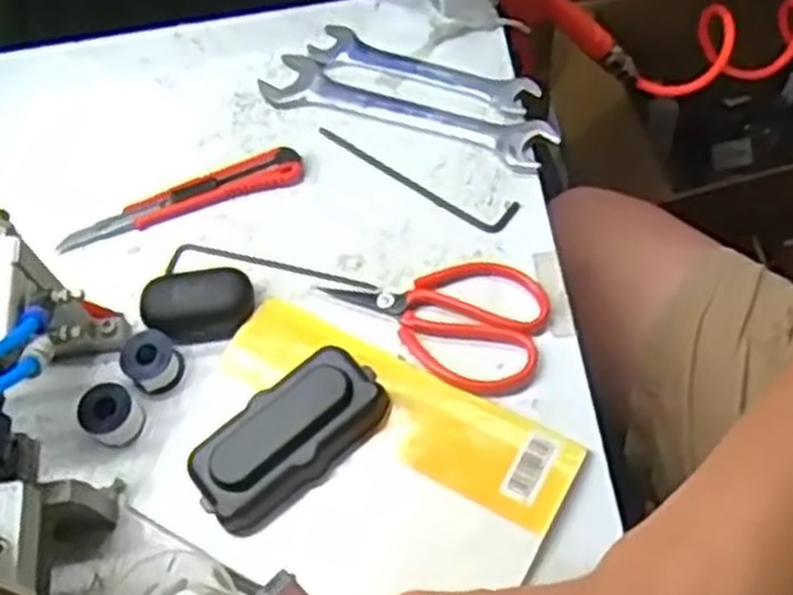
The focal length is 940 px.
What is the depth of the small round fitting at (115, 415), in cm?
51.1
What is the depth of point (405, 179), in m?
0.586
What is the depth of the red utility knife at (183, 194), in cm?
58.3
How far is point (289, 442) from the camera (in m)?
0.481
